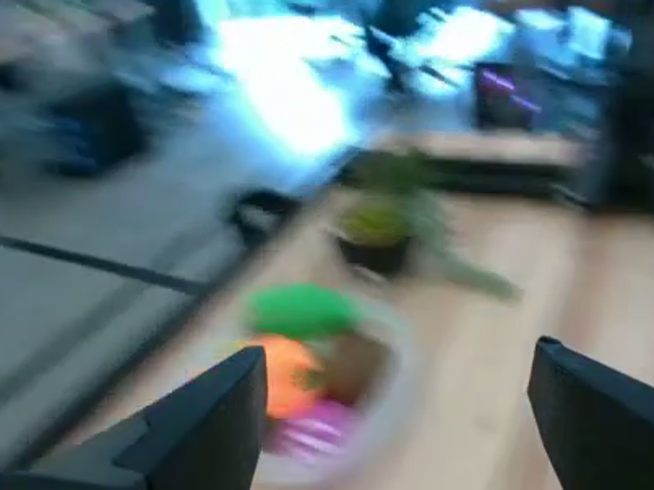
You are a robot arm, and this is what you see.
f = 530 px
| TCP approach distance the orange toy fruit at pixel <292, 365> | 0.214 m |
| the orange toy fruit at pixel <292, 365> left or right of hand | left |
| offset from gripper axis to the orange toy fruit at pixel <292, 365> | left by 0.046 m, down by 0.122 m |
